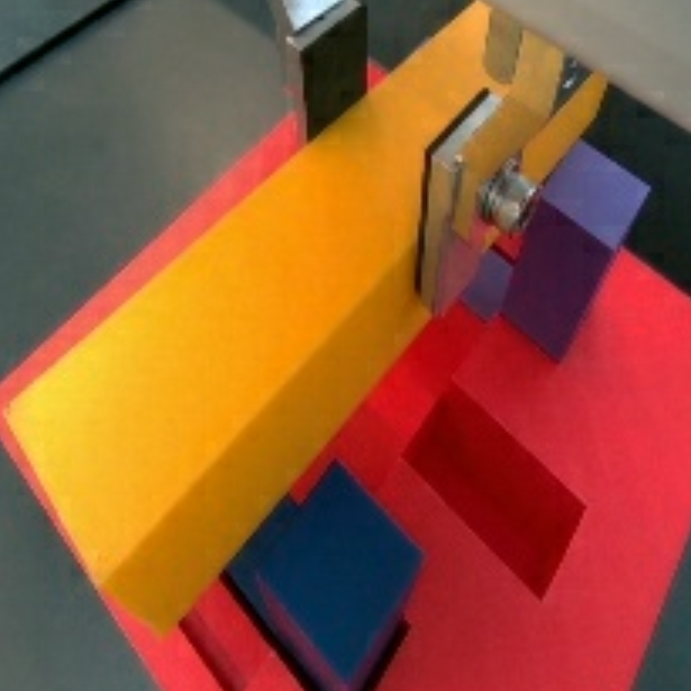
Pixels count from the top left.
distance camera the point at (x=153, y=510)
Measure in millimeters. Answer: About 95 millimeters
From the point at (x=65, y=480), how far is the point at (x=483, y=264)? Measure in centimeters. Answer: About 20 centimeters
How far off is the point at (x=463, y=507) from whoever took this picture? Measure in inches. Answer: About 9 inches
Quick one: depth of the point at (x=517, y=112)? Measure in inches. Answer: About 4 inches
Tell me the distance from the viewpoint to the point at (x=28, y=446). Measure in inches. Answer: About 4 inches
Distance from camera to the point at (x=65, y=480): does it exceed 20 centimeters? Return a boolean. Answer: False
